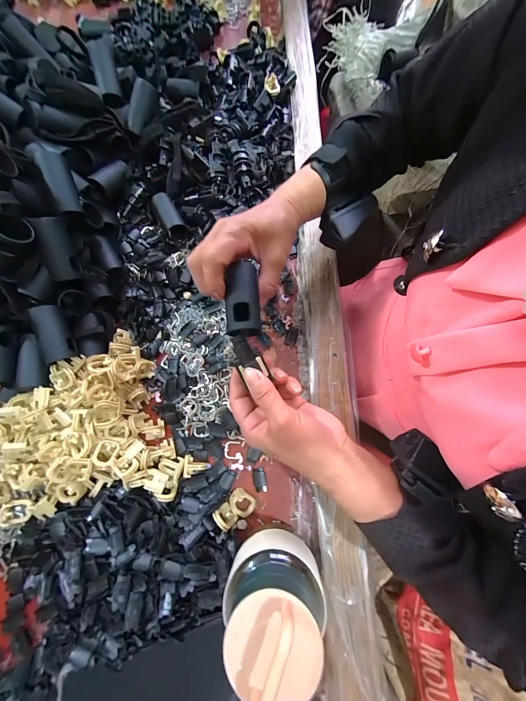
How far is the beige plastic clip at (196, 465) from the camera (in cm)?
28.1
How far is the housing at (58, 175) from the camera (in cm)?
28.4
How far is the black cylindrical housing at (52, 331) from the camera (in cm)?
28.7
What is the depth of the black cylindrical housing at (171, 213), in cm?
36.7
